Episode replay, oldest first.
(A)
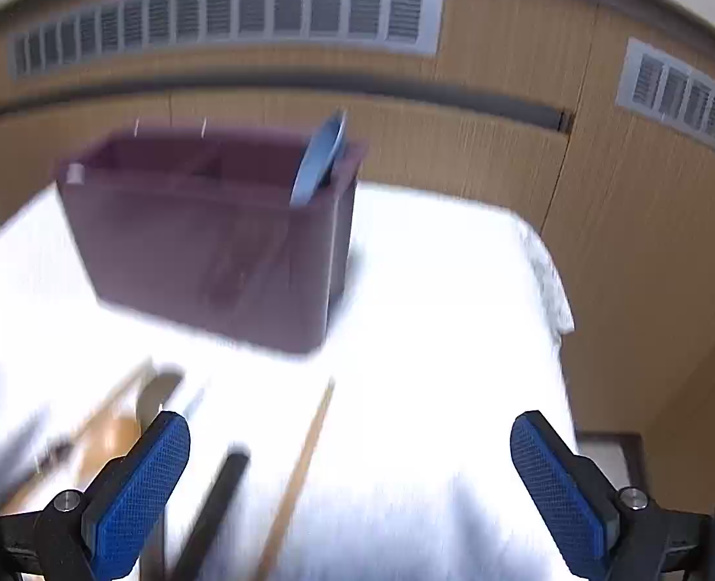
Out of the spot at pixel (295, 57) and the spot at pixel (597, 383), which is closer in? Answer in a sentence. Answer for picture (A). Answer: Of the spot at pixel (295, 57) and the spot at pixel (597, 383), nearest the camera position is the spot at pixel (295, 57).
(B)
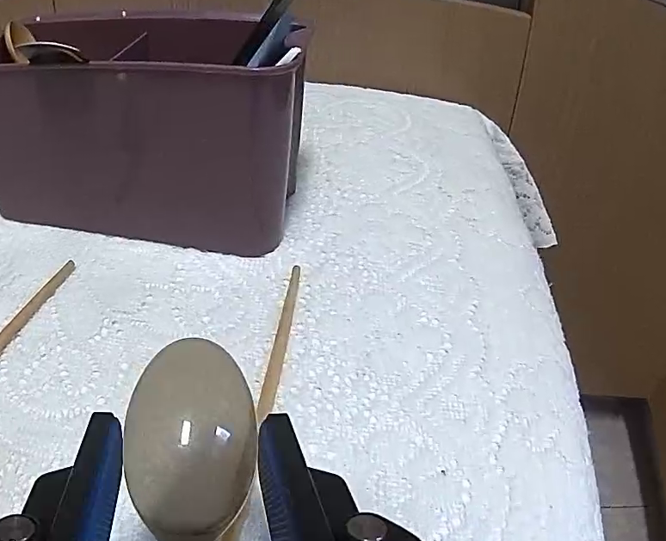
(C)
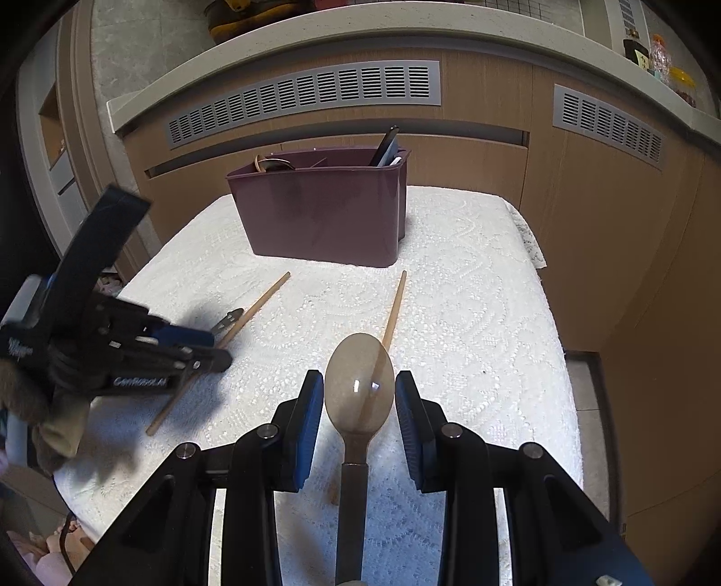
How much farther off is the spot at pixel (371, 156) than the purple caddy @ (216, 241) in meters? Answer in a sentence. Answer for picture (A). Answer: The additional distance from the camera to the spot at pixel (371, 156), beyond the purple caddy @ (216, 241), is 0.221 m.
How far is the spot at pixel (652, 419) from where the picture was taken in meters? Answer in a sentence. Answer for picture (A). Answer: The image puts the spot at pixel (652, 419) at a depth of 0.617 m.
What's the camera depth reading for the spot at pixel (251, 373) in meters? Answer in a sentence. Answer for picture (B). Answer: The spot at pixel (251, 373) has a depth from the camera of 0.220 m.
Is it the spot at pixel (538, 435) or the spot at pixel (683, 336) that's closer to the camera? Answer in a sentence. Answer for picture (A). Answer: Of the spot at pixel (538, 435) and the spot at pixel (683, 336), nearest the camera position is the spot at pixel (538, 435).
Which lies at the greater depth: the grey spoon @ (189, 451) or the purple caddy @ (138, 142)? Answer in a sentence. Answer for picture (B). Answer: Out of the grey spoon @ (189, 451) and the purple caddy @ (138, 142), the one further from the camera is the purple caddy.
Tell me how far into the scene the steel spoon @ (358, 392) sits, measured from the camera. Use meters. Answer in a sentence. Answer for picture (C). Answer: The distance between the camera and the steel spoon @ (358, 392) comes out to 0.131 m.
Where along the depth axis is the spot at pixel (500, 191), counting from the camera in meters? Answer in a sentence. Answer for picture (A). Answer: The range from the camera to the spot at pixel (500, 191) is 0.409 m.
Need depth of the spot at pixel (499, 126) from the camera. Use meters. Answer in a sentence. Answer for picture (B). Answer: The distance between the camera and the spot at pixel (499, 126) comes out to 0.487 m.
